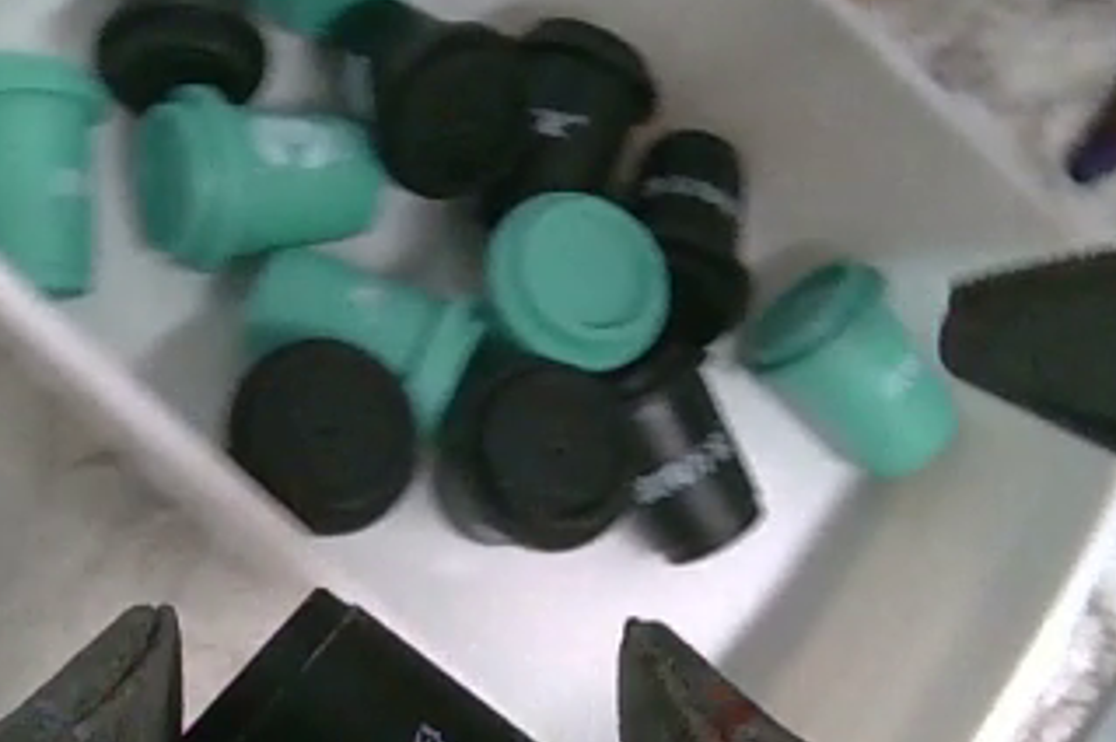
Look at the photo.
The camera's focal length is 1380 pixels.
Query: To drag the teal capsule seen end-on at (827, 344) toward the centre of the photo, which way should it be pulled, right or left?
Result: Left
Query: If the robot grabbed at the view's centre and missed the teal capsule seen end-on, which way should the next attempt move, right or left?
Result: Right
